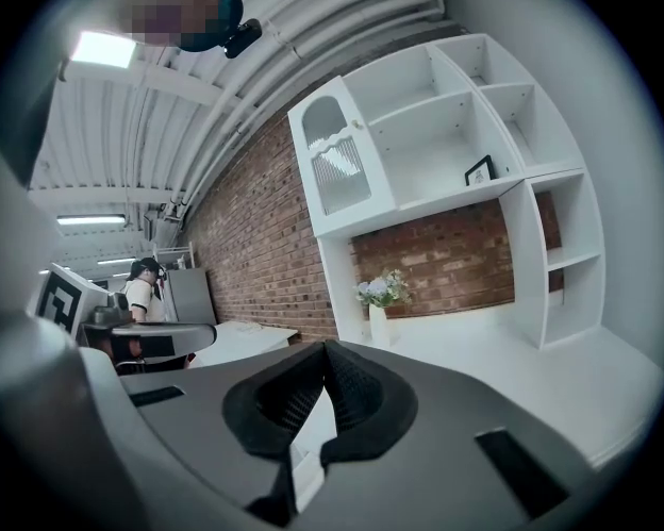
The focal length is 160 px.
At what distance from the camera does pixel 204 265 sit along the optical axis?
196.4 centimetres

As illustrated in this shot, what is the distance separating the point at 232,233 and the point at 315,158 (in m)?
1.33

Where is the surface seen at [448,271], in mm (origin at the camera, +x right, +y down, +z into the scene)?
(525, 33, 636)

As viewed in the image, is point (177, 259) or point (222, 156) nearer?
point (222, 156)

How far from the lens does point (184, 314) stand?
1494 millimetres

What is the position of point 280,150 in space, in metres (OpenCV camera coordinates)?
(-0.392, -0.881, 1.024)

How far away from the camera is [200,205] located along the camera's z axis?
192.1 cm

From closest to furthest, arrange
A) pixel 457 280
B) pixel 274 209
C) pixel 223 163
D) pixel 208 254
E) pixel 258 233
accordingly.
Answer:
1. pixel 457 280
2. pixel 274 209
3. pixel 258 233
4. pixel 223 163
5. pixel 208 254

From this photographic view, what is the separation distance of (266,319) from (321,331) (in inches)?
23.02

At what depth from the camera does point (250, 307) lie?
142.4 centimetres

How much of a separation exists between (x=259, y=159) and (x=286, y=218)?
0.69 m

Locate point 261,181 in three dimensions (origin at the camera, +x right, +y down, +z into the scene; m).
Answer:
(-0.586, -0.696, 1.158)

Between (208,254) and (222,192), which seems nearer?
(222,192)

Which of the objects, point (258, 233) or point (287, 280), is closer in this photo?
point (287, 280)

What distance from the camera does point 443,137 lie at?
488mm

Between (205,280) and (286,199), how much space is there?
173.2 centimetres

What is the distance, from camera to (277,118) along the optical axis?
1012 millimetres

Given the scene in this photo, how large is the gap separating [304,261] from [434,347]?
0.83m

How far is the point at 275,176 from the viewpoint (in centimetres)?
107.5

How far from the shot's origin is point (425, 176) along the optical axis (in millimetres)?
569

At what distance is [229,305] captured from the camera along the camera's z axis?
166.3 centimetres

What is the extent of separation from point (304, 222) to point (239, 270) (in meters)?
0.93

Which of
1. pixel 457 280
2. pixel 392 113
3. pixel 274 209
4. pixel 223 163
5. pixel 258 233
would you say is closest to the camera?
pixel 392 113
